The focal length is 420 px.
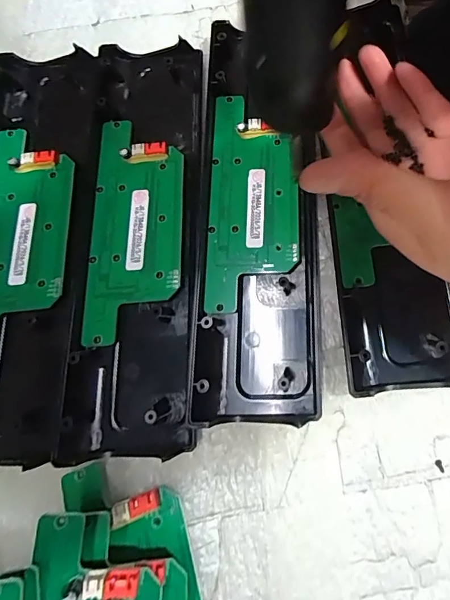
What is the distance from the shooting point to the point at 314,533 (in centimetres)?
24.5

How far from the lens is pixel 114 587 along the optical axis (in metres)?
0.227

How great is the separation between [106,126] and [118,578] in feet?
0.767

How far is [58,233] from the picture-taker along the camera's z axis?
0.899 ft

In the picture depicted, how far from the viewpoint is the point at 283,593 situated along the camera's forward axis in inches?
9.75

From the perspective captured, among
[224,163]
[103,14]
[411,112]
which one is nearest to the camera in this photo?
[411,112]

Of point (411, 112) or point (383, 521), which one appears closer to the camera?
point (411, 112)

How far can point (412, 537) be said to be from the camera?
0.234 m

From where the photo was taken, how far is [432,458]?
0.760 feet

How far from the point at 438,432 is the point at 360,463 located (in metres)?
0.044

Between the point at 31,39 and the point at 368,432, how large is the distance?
0.350 metres

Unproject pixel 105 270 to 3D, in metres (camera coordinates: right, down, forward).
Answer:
(-0.067, -0.024, 0.265)

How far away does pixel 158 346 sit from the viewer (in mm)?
265

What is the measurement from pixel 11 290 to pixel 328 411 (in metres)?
0.194

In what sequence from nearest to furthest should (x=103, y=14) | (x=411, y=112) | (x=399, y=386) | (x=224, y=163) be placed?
(x=411, y=112)
(x=399, y=386)
(x=224, y=163)
(x=103, y=14)

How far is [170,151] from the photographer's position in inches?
10.26

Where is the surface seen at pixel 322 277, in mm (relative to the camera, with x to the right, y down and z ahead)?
(60, -17, 248)

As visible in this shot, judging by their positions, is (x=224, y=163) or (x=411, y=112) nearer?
(x=411, y=112)

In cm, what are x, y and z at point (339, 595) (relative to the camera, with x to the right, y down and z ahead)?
(6.0, 13.2, 24.1)

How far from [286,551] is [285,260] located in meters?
0.142

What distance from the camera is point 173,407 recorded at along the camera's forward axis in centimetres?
26.1

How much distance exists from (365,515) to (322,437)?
0.133 feet

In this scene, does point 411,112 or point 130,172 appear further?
point 130,172
